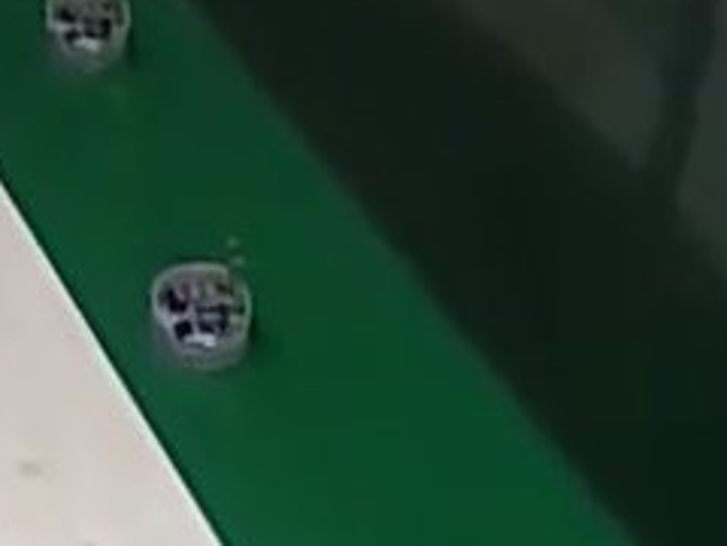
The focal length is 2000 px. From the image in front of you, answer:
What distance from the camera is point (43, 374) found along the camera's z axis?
505 millimetres

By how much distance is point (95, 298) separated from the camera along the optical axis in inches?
21.40

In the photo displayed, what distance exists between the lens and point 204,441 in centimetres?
57.0

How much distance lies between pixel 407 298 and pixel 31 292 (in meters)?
0.107

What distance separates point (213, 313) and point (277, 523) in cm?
10.5

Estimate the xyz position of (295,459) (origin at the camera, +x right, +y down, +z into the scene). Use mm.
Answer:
(-20, 54, 575)

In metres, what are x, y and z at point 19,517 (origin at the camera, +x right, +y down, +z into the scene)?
(-0.081, 0.057, 0.470)

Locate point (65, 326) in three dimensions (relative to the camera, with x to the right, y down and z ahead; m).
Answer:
(-0.077, 0.014, 0.522)

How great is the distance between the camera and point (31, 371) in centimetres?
50.7

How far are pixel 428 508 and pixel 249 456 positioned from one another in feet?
0.205

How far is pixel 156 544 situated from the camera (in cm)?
46.3

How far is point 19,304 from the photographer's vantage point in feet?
1.739

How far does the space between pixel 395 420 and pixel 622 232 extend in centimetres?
44.5

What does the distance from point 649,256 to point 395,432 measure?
44.2cm

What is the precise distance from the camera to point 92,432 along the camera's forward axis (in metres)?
0.490

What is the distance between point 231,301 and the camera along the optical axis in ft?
1.755

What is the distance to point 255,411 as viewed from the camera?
1.804 ft
